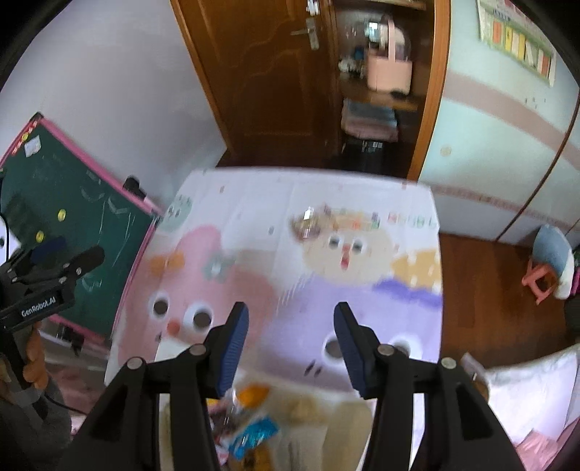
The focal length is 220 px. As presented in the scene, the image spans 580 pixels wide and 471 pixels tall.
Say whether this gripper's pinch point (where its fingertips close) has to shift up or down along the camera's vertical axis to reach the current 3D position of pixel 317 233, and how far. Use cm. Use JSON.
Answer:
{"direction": "up", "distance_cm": 6.6}

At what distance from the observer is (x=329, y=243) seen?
41.1 centimetres

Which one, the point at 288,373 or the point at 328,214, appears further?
the point at 328,214

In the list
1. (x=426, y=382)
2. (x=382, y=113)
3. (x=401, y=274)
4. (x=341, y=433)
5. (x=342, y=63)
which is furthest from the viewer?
(x=382, y=113)

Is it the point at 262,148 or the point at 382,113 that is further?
the point at 262,148

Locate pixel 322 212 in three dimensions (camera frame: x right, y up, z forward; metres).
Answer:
(0.066, 0.077, 0.449)

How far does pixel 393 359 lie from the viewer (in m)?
0.069

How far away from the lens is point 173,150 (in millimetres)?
1092

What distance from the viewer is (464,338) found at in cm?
80.1

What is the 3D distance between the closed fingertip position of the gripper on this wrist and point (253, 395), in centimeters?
22.2

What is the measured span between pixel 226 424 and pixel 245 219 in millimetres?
392

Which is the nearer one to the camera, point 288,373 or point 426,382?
point 426,382

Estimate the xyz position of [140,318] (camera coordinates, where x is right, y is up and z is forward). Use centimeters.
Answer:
(-33.2, -15.2, 39.1)

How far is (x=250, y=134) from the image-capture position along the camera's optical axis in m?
1.492

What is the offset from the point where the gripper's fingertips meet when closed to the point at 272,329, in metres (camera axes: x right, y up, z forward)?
(-0.032, -0.095, 0.220)

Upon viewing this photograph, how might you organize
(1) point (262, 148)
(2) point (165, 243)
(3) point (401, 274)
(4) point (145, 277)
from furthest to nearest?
(1) point (262, 148)
(2) point (165, 243)
(4) point (145, 277)
(3) point (401, 274)

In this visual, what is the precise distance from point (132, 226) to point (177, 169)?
68.6 cm

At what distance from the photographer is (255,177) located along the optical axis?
534 millimetres

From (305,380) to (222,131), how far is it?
5.639ft

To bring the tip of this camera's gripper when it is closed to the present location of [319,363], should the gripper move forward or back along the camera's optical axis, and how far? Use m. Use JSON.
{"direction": "forward", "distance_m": 0.181}

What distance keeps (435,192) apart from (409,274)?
75.3 centimetres

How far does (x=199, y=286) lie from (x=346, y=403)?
33.8 centimetres

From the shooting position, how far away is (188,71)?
0.954 metres

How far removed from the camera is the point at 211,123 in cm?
135.5

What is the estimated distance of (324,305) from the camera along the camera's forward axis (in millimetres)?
355

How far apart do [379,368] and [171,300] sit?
43.8 centimetres

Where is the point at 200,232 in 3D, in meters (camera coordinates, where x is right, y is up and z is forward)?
(-0.206, 0.038, 0.476)
